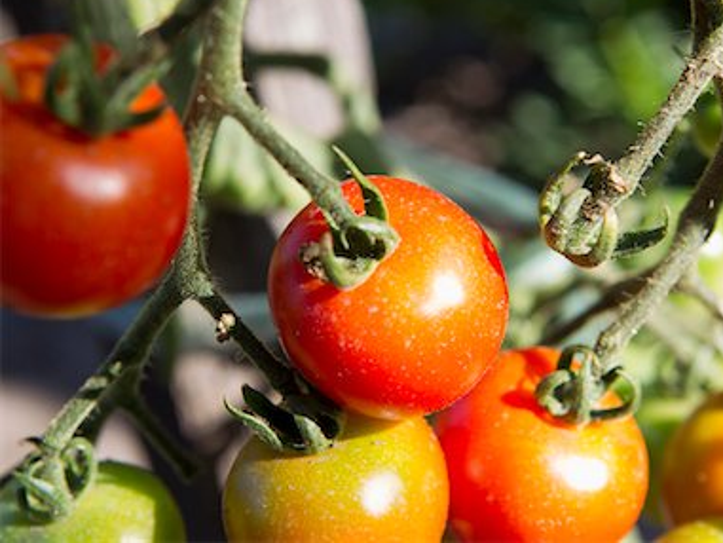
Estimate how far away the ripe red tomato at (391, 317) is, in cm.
21.9
